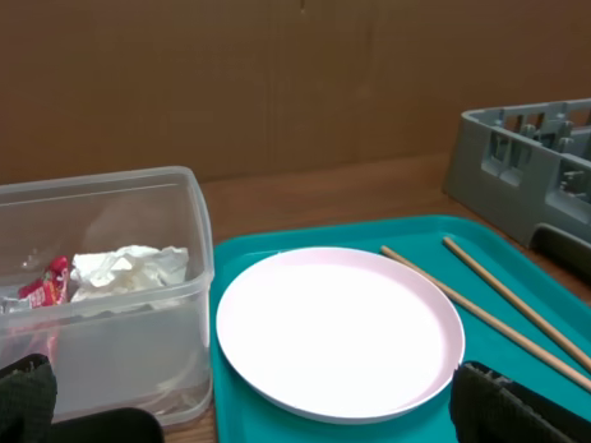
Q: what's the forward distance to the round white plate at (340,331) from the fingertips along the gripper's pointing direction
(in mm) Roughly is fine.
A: Approx. 195 millimetres.
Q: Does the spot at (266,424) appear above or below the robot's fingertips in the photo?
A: Below.
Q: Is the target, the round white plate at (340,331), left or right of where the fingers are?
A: Right.
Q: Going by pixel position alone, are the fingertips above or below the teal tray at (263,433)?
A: Above.
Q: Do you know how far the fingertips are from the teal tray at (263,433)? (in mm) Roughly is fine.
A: Approx. 195 millimetres.
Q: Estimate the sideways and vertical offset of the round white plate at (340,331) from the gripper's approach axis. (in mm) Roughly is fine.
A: Right: 68 millimetres / down: 148 millimetres.
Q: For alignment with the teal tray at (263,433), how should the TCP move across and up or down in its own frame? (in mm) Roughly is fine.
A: Right: 6 millimetres / down: 161 millimetres.
